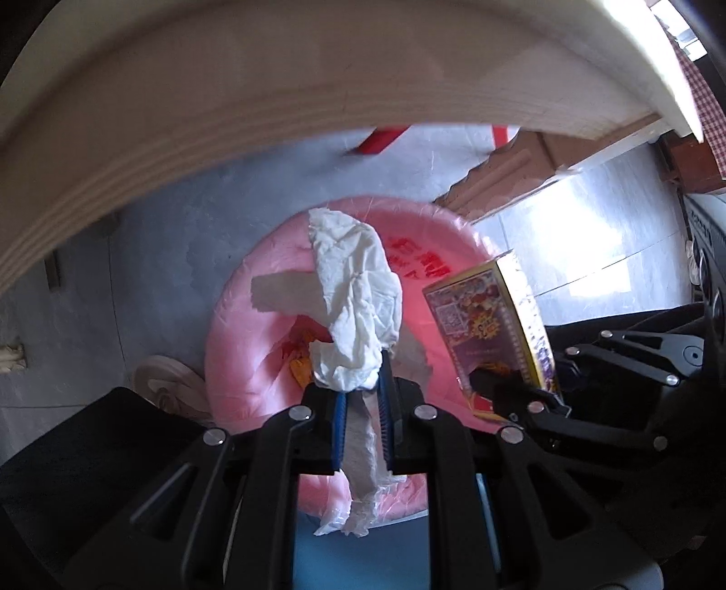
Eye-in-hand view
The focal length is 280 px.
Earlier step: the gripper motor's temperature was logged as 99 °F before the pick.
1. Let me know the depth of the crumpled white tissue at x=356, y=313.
Approximately 9.7cm.
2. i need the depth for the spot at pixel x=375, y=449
Estimated at 10.8cm.
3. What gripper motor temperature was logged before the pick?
99 °F
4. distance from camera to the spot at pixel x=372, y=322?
9.9cm.
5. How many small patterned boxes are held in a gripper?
One
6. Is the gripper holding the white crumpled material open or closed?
Closed on the material
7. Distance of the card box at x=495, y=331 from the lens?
12.3cm.
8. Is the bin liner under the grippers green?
No, it's pink
